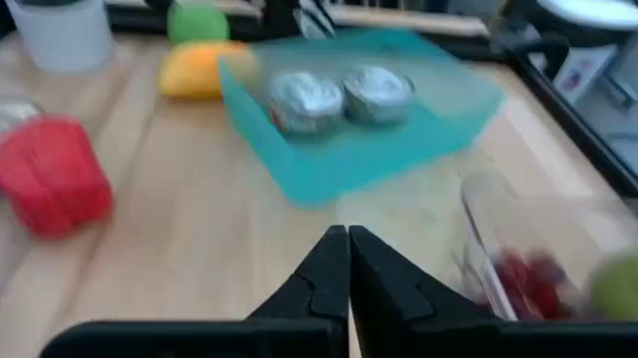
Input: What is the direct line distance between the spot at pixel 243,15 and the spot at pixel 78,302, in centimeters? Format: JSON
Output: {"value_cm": 46.6}
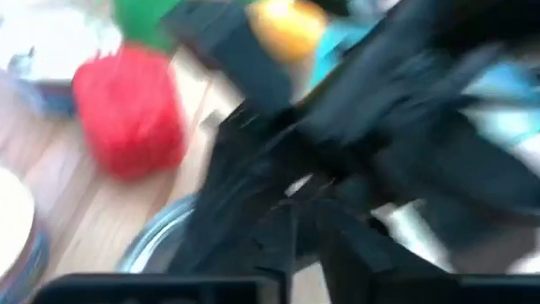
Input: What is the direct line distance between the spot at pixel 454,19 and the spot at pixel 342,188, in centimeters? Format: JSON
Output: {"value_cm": 8.1}
